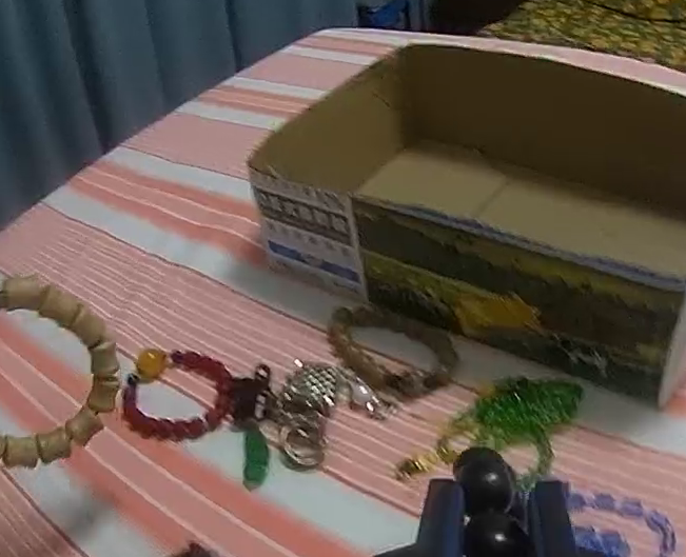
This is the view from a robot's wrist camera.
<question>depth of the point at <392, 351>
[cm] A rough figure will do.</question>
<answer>37 cm</answer>
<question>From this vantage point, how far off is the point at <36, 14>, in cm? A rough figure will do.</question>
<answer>130 cm</answer>
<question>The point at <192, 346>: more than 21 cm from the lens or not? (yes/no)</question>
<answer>Yes</answer>
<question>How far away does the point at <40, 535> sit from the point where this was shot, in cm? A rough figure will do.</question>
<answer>30 cm</answer>
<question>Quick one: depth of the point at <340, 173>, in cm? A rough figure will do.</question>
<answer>49 cm</answer>
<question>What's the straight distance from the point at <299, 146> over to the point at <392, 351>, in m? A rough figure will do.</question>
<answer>0.17 m</answer>
